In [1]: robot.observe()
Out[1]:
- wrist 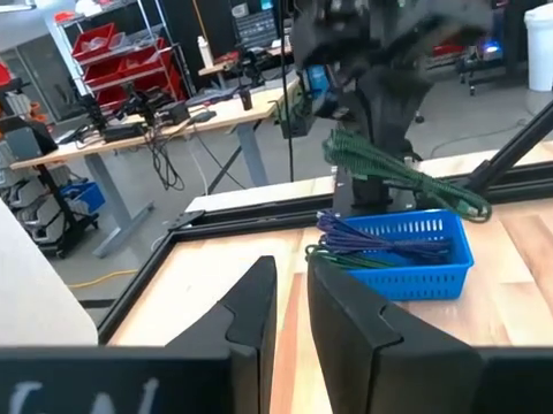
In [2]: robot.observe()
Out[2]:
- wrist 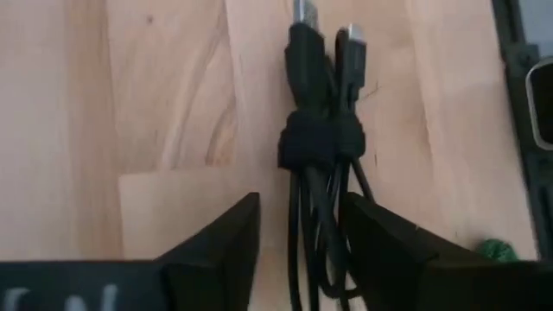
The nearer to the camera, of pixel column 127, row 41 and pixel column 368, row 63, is pixel column 127, row 41.
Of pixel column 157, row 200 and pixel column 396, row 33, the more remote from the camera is pixel column 396, row 33.
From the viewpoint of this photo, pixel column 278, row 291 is 0.11 m away.
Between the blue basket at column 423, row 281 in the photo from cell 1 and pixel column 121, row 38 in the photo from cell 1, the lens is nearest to the blue basket at column 423, row 281 in the photo from cell 1.
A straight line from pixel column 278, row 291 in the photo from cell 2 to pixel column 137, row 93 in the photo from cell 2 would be 0.10 m long.
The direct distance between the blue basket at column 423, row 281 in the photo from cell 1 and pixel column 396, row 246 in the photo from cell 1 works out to 0.06 m.
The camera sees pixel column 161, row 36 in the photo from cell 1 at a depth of 4.30 m.
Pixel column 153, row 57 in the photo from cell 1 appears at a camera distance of 4.14 m.
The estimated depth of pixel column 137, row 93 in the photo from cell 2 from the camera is 0.11 m.
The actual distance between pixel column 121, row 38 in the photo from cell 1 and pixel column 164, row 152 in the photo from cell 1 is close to 2.80 m.
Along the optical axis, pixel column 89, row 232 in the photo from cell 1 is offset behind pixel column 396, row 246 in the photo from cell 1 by 2.65 m.
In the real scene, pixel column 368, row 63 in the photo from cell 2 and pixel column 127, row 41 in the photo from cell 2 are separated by 0.10 m, point to point.
